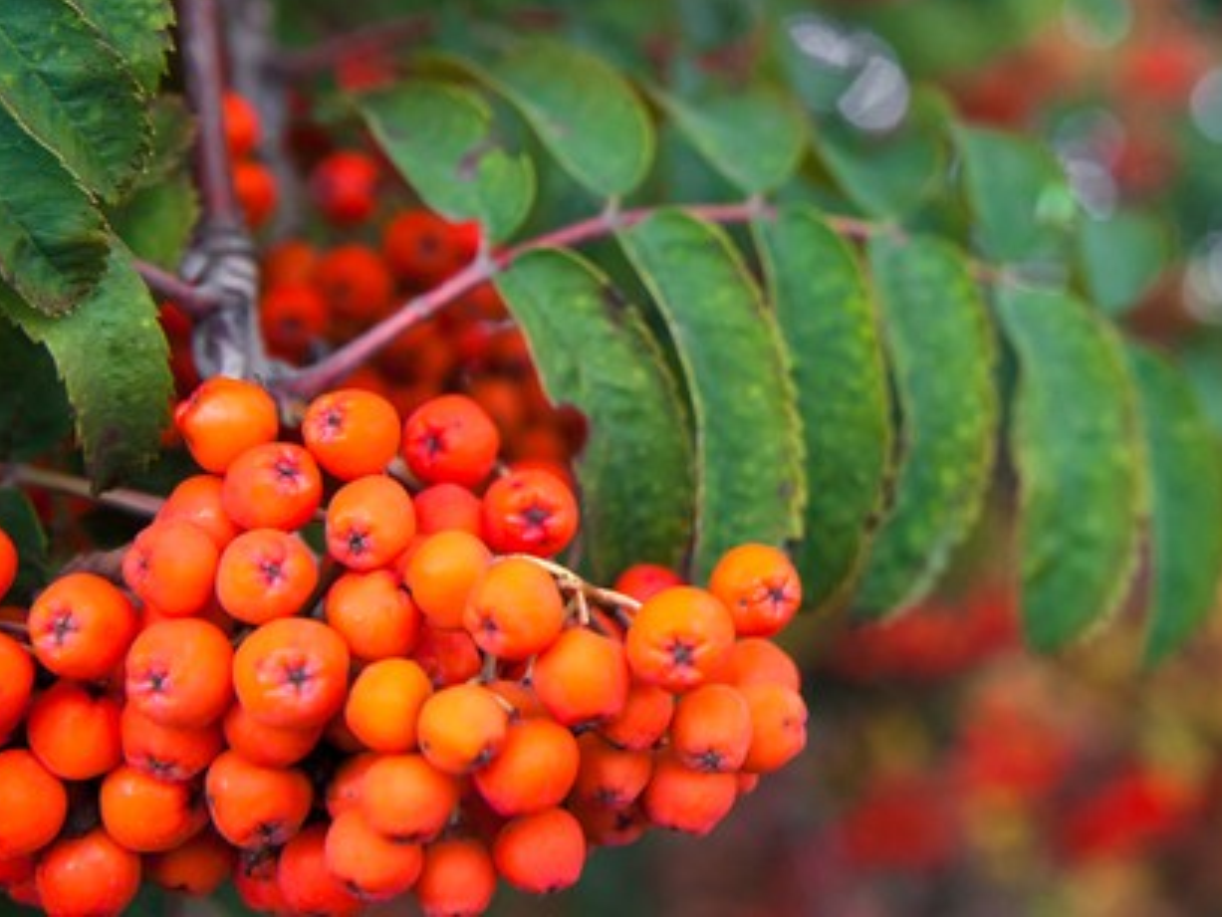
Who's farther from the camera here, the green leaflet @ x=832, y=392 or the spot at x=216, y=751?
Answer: The green leaflet @ x=832, y=392 is more distant.
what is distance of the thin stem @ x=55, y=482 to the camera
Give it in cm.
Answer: 22.9cm or so.
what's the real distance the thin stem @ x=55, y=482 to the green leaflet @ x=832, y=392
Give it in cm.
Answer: Somewhere around 7.5cm.
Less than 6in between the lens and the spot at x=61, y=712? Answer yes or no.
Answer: No
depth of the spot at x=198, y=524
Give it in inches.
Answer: I'd say 8.2in.
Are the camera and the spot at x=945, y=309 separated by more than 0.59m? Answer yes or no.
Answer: No
